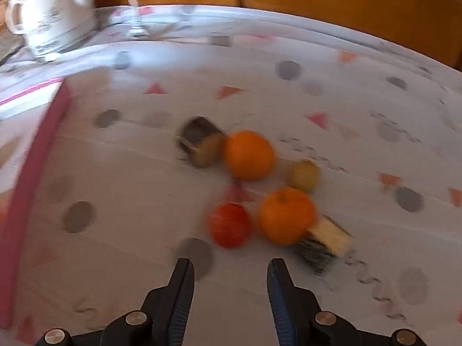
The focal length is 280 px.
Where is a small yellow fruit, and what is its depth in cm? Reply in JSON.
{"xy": [304, 174], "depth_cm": 20.4}
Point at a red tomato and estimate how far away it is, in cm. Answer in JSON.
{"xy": [229, 222], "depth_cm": 17.7}
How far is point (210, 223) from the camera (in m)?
0.183
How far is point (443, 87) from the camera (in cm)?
25.1
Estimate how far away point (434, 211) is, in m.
0.197
